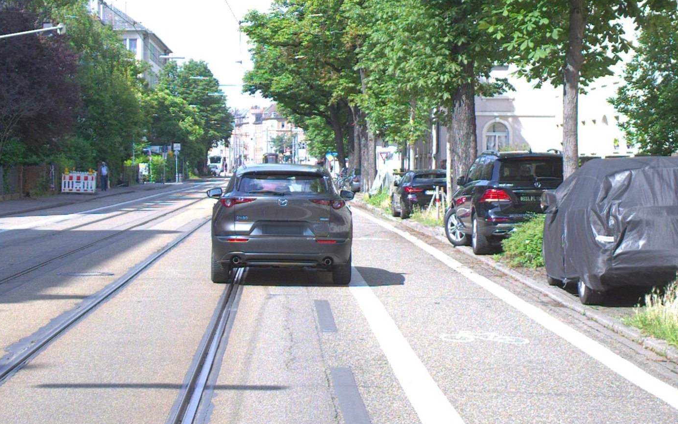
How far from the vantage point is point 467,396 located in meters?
11.3

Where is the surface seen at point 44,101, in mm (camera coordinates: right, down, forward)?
(-12563, -4671, 70912)

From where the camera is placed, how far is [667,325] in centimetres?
1573

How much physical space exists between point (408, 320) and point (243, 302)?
10.3ft

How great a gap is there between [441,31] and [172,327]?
2250 cm

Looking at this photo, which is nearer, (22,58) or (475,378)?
(475,378)

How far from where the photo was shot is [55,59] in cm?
7183

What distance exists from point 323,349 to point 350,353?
29 cm

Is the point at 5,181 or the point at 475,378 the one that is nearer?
the point at 475,378

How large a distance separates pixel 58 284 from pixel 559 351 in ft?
26.3

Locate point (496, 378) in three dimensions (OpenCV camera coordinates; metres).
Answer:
(1.16, 1.22, 12.38)

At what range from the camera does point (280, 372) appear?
12267 mm

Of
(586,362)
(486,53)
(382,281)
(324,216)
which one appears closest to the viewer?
(586,362)

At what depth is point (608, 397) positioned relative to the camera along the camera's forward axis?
1159 centimetres

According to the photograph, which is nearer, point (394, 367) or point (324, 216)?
point (394, 367)

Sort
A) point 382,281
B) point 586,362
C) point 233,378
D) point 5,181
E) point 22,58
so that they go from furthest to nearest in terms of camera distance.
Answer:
point 22,58, point 5,181, point 382,281, point 586,362, point 233,378

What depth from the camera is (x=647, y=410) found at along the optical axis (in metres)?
11.0

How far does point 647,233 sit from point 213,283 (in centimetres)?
555

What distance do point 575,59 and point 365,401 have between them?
53.3 ft

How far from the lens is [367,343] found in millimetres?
14384

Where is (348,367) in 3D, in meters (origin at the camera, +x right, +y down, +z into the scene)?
(0.07, 1.17, 12.72)

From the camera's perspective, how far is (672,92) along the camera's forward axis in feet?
148

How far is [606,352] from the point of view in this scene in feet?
47.7
